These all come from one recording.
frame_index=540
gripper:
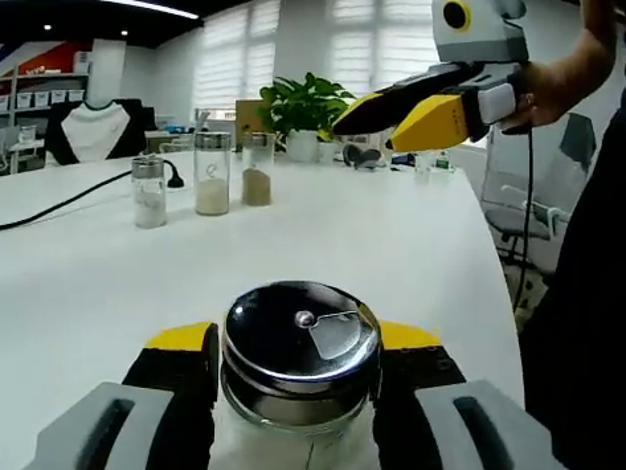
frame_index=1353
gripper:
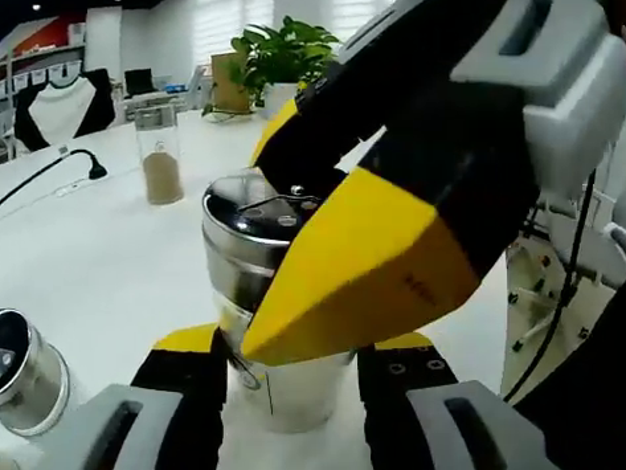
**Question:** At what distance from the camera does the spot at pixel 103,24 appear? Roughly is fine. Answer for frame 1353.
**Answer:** around 269 cm

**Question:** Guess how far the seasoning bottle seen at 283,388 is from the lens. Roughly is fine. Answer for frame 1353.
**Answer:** around 9 cm

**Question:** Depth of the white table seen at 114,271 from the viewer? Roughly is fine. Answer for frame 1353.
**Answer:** around 20 cm

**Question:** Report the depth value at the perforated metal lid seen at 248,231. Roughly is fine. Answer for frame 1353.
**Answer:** around 6 cm

